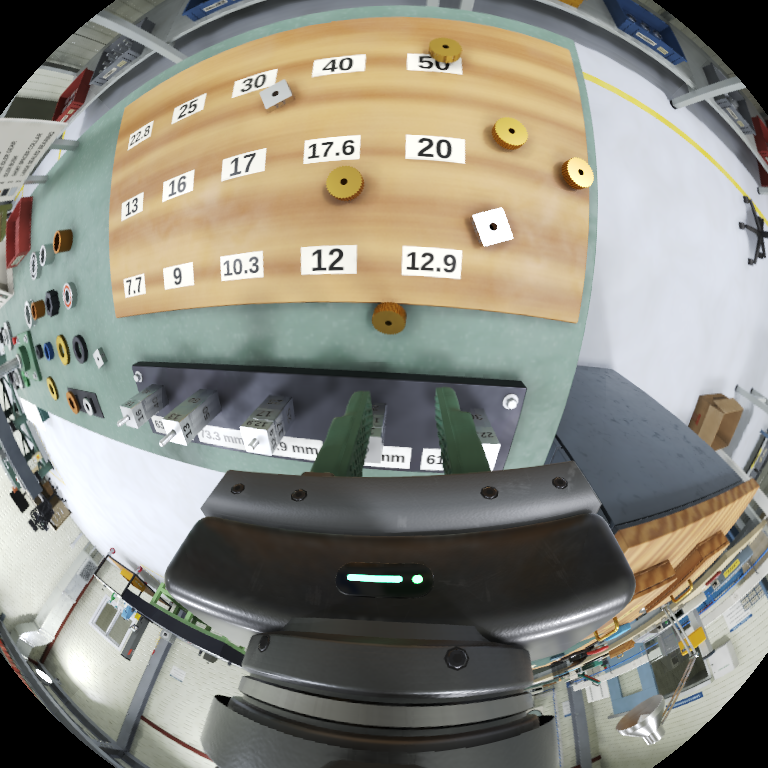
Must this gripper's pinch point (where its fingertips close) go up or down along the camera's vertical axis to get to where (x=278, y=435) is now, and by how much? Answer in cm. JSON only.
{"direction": "down", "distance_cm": 3.0}

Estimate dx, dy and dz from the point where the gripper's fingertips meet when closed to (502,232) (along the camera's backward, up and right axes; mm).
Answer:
(-6, 120, 73)

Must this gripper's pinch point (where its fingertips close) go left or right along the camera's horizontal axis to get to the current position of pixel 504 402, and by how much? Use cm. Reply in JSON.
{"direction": "right", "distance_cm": 9.3}

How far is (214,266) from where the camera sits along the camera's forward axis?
20.3 cm

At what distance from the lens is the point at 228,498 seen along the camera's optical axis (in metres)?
0.069

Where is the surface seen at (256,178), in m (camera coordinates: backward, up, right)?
(-0.170, 0.167, -0.103)

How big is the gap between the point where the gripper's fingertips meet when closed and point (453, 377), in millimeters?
89

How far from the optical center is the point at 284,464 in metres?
0.301

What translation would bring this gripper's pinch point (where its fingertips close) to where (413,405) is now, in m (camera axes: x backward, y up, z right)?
(-0.075, -0.006, 0.014)

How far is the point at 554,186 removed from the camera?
0.154m

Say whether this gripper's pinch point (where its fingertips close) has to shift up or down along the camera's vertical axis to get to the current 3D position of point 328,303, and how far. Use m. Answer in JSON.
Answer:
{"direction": "up", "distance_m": 0.078}

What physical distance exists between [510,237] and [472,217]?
31mm

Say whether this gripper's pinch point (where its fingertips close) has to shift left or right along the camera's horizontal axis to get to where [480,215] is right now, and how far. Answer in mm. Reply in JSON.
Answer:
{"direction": "right", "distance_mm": 56}

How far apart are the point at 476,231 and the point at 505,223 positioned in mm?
23

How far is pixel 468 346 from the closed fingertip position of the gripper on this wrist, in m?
0.099

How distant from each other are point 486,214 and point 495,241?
21 mm

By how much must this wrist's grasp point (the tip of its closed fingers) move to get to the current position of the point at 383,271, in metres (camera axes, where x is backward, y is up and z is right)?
(-0.036, 0.095, -0.012)

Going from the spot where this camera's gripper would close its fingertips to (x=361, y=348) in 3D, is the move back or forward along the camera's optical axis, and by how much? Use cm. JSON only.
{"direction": "forward", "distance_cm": 7.5}

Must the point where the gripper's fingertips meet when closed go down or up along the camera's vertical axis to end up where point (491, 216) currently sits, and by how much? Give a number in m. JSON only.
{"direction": "up", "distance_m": 0.130}

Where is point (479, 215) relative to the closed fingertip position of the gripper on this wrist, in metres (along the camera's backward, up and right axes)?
(-0.003, 0.130, 0.056)
